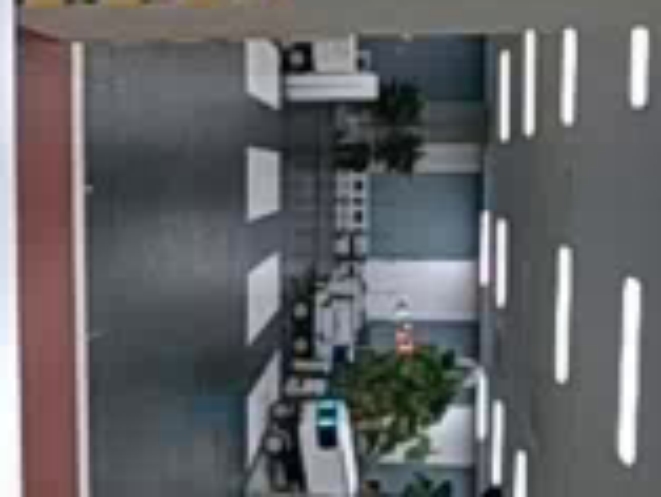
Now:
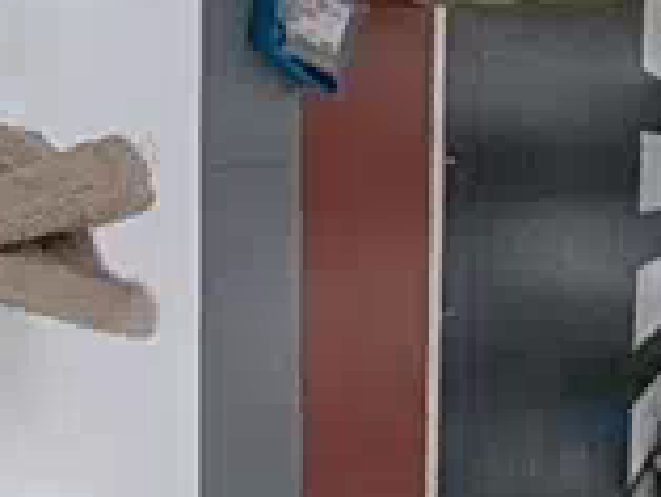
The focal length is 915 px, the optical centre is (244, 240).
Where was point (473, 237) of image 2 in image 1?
[112, 255]
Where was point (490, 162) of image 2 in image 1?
[123, 182]
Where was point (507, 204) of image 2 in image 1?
[140, 221]
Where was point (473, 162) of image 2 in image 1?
[109, 182]
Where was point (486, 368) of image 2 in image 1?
[127, 379]
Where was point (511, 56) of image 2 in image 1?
[139, 84]
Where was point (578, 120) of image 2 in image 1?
[196, 140]
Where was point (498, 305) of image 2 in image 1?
[135, 318]
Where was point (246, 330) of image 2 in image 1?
out of view
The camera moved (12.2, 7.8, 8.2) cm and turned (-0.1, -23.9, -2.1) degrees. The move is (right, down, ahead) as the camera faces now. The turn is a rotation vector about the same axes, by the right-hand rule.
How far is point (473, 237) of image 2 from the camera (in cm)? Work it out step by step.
In image 1: (112, 255)
Lens distortion: small
With the camera's turn undone = (112, 255) rotated by (0.1, 23.9, 2.1) degrees = (500, 256)
Parallax in x = 500 − 473 = 27 px
Pixels from centre = 500 − 244 = 256 px
Depth = (focal length × move right − pixels from centre × move ahead) ÷ parallax = (915 × 12.2 − 256 × 8.2) ÷ 27 = (11163 − 2099.2) ÷ 27 = 9063.8 ÷ 27 = 335.7 cm
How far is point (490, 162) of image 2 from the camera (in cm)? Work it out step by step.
In image 1: (123, 182)
Lens distortion: small
With the camera's turn undone = (123, 182) rotated by (0.1, 23.9, 2.1) degrees = (515, 181)
Parallax in x = 515 − 490 = 25 px
Pixels from centre = 515 − 244 = 271 px
Depth = (focal length × move right − pixels from centre × move ahead) ÷ parallax = (915 × 12.2 − 271 × 8.2) ÷ 25 = (11163 − 2222.2) ÷ 25 = 8940.8 ÷ 25 = 357.6 cm
